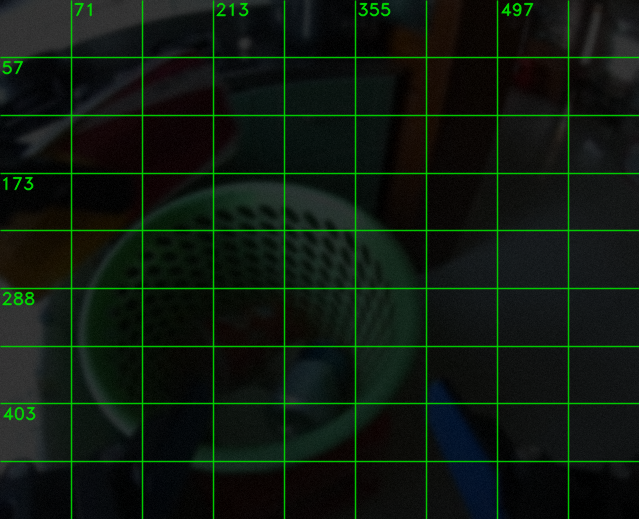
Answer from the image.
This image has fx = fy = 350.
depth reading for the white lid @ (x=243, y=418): 328 mm
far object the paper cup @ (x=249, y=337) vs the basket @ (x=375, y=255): The paper cup
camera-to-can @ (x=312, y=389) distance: 310 mm
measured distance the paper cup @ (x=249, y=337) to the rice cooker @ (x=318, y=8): 806 mm
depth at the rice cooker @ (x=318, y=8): 729 mm
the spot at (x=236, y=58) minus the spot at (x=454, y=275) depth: -577 mm
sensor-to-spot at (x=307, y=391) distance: 305 mm
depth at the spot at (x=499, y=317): 1226 mm
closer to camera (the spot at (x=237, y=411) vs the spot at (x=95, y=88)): The spot at (x=237, y=411)
